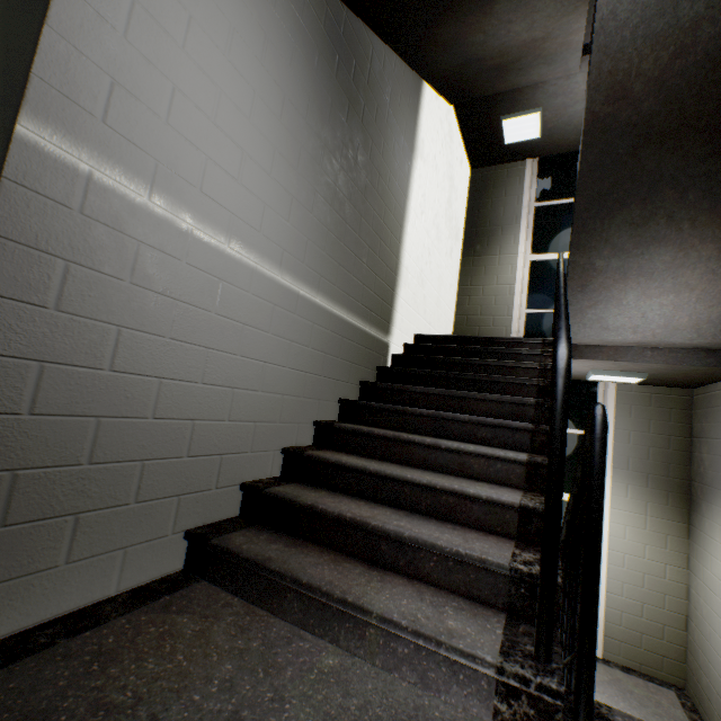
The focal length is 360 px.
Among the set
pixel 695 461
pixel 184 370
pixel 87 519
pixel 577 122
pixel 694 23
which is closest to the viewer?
pixel 87 519

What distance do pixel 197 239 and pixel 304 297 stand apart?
815mm

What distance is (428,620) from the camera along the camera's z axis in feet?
3.91

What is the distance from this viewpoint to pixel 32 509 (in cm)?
114

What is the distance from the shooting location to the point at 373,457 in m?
2.28

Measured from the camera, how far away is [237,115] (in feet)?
5.72

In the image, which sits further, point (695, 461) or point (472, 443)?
point (695, 461)

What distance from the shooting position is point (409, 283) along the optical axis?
3980 millimetres

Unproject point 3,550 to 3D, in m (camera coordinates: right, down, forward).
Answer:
(-1.07, 0.57, 1.08)

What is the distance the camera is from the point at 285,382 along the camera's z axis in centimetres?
220

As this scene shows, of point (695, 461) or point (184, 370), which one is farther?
point (695, 461)

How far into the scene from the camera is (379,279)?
3.28m

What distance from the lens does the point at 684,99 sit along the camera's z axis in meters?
1.93

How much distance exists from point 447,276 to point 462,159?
1981 millimetres

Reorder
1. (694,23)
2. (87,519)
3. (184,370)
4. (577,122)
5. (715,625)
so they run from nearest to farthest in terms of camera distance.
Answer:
(87,519) < (184,370) < (694,23) < (715,625) < (577,122)

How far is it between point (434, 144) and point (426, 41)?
4.48ft

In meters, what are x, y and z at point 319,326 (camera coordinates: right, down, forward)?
(-0.28, -0.24, 2.48)

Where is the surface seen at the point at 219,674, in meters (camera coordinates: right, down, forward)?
(-0.42, 0.93, 1.07)

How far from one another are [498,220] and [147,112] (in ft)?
18.3

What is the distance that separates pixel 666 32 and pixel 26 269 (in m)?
2.93

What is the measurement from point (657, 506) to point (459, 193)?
5023 millimetres

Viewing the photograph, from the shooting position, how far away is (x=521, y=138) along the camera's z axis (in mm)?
5328

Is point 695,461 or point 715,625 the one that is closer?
point 715,625
